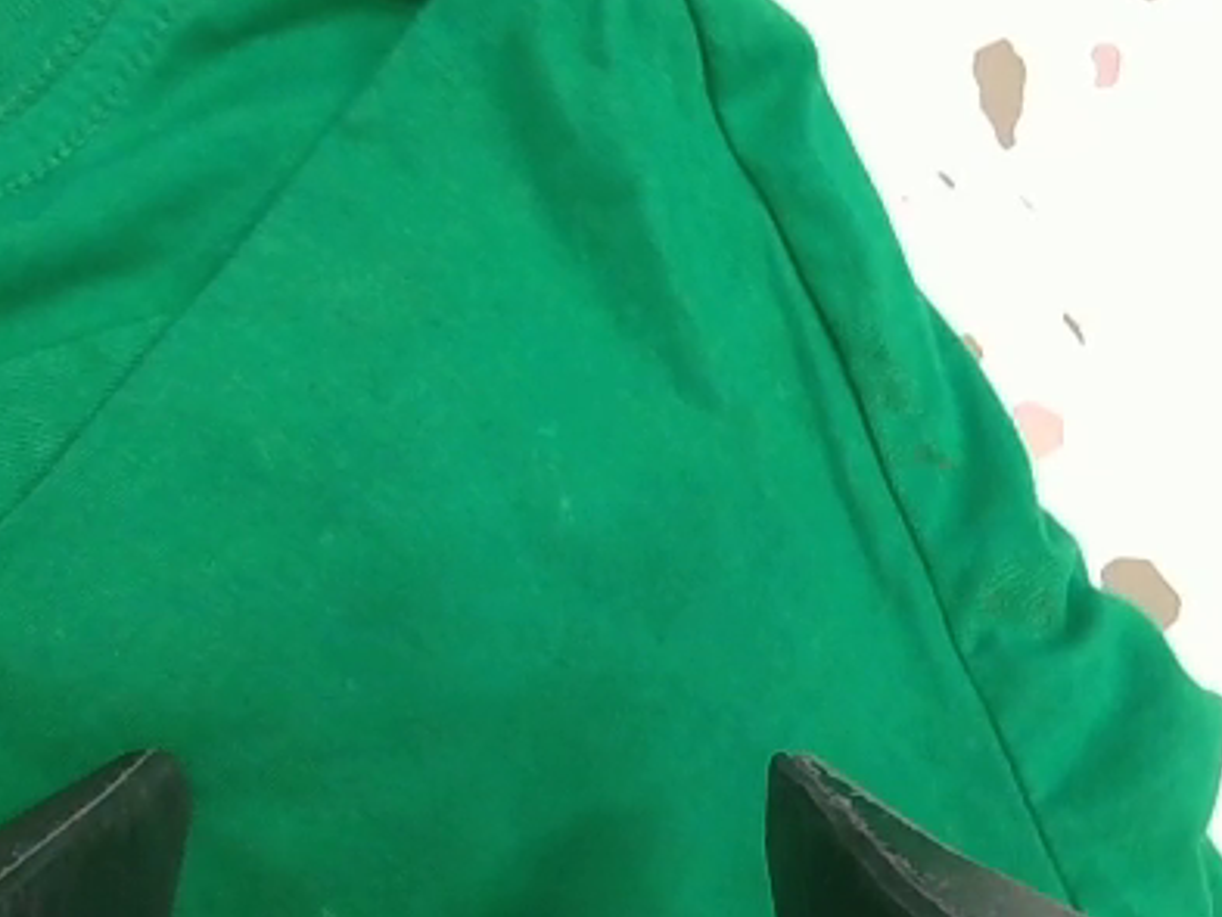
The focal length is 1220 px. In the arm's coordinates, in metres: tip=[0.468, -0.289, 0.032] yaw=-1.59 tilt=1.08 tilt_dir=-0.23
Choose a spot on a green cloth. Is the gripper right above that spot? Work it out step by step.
Green cloth: at (340, 349)
Where the gripper would land: (431, 782)
Error right in the image ≈ -0.015 m
Error up in the image ≈ 0.059 m
Image right, in the arm's axes = (cos(yaw), sin(yaw)) = (cos(-1.59), sin(-1.59)) = (-0.019, -1.000)
Image up, in the arm's axes = (-sin(yaw), cos(yaw)) = (1.000, -0.019)
Move = error right · image right + error up · image up = -0.015 · (-0.019, -1.000) + 0.059 · (1.000, -0.019) = (0.059, 0.014) m
Target = tip + move = (0.468, -0.289) + (0.059, 0.014) = (0.527, -0.275) m
Distance to move = √(0.059² + 0.014²) = 0.061 m
Lined up (within 0.02 m)? 0.061 ≥ 0.02, so no
